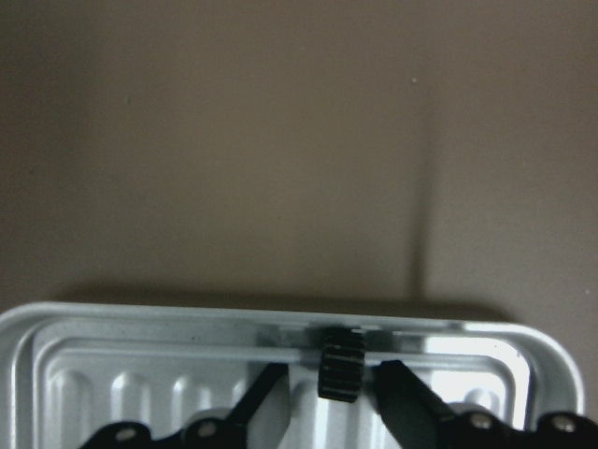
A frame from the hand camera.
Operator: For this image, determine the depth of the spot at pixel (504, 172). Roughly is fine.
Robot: around 15 cm
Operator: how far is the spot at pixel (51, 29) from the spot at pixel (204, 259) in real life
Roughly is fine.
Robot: around 9 cm
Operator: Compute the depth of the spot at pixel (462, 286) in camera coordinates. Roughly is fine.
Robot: around 15 cm
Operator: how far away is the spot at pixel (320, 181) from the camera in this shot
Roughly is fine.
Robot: around 15 cm
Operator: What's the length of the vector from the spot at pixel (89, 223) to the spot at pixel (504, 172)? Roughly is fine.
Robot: around 14 cm
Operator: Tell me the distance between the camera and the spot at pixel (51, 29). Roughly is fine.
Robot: around 14 cm
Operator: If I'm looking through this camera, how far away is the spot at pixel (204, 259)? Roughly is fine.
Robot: around 15 cm
